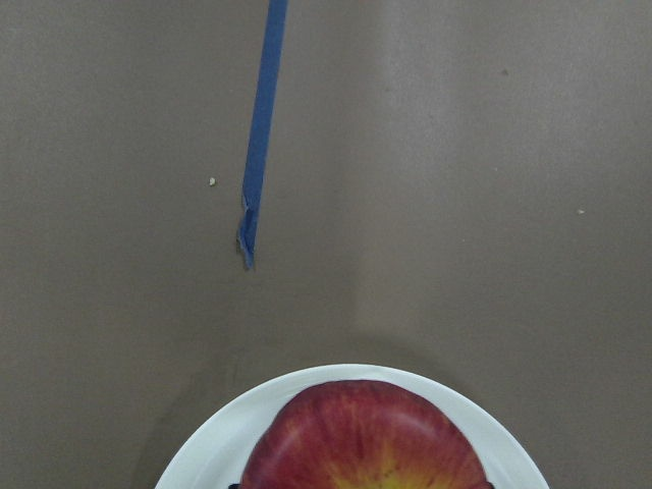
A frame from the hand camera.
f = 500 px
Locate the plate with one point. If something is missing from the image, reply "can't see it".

(x=199, y=452)

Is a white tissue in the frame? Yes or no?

No.

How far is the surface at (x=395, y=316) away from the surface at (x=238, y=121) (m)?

0.125 m.

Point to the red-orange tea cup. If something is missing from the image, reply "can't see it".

can't see it

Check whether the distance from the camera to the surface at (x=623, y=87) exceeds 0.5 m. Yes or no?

No.

